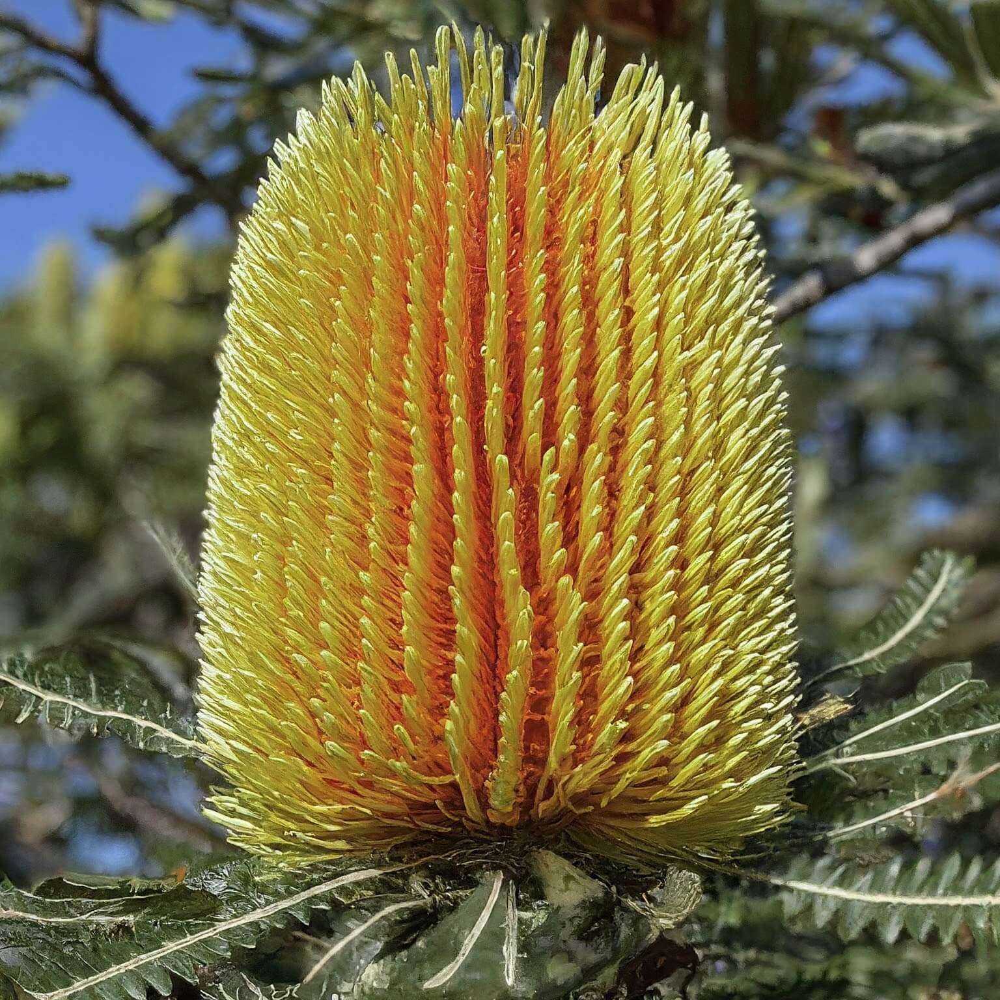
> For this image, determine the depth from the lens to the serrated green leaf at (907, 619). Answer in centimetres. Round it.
30
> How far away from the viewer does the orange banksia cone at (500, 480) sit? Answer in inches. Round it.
9
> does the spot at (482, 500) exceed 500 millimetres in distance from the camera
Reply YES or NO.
NO.
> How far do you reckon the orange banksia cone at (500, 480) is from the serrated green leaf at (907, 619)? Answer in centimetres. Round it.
10
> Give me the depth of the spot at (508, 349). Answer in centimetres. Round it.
24
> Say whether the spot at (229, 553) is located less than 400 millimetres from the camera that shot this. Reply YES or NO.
YES.
